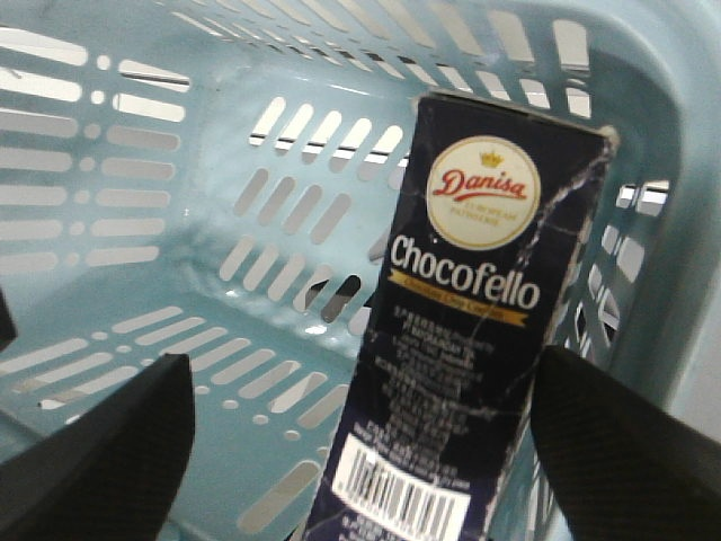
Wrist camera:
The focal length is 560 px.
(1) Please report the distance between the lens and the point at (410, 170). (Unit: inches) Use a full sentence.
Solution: The depth of the point at (410, 170) is 4.8 inches.
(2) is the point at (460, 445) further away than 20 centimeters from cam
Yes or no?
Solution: No.
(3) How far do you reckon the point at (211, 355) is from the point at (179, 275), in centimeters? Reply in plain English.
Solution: Straight-line distance, the point at (211, 355) to the point at (179, 275): 7.8 centimeters.
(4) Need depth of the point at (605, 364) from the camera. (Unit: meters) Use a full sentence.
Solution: The z-distance from the camera to the point at (605, 364) is 0.129 meters.
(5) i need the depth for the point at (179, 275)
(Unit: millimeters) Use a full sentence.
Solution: The point at (179, 275) has a depth from the camera of 350 millimeters.
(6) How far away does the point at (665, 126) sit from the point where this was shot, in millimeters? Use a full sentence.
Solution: Seen from the camera, the point at (665, 126) lies at a depth of 128 millimeters.
